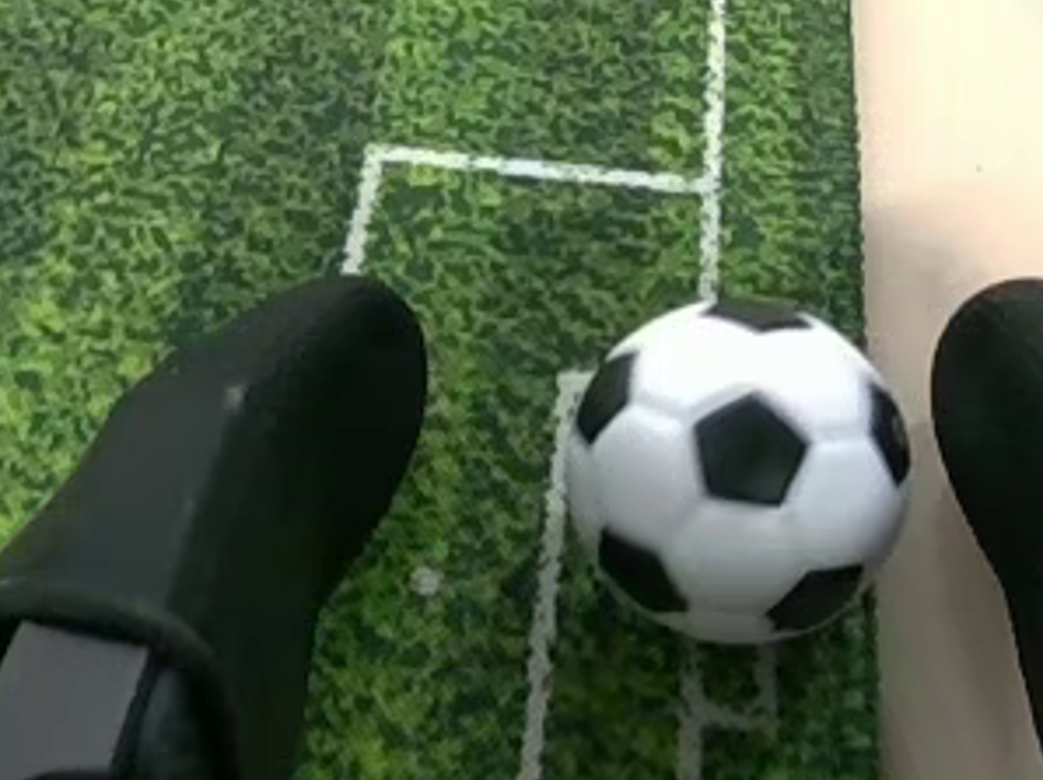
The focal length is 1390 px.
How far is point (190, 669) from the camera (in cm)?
6.5
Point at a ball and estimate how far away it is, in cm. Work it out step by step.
Location: (743, 466)
Endpoints: (565, 472), (908, 472)
Size in the image = 908 - 565 = 343 px
Actual size ≈ 2.5 cm
Distance = focal length * actual size / size in the image = 1390 * 2.5 / 343 = 10.1 cm
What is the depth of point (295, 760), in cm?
8.9
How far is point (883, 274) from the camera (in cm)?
11.8
